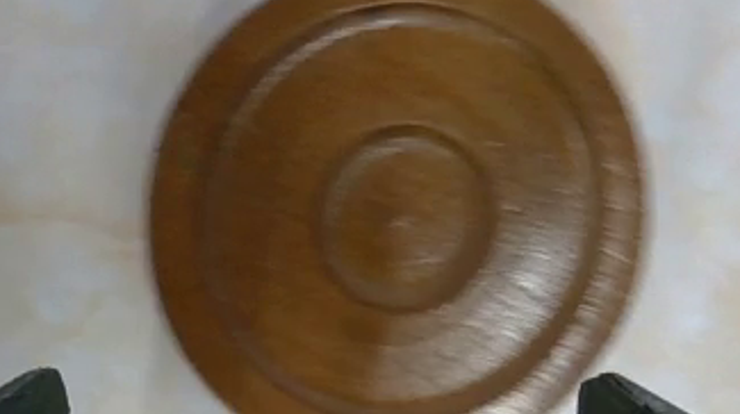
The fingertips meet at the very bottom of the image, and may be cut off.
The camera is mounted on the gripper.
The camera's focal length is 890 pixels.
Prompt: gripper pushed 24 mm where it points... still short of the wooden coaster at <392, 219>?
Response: Yep.

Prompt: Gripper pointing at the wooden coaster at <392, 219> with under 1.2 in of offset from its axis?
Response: Yep.

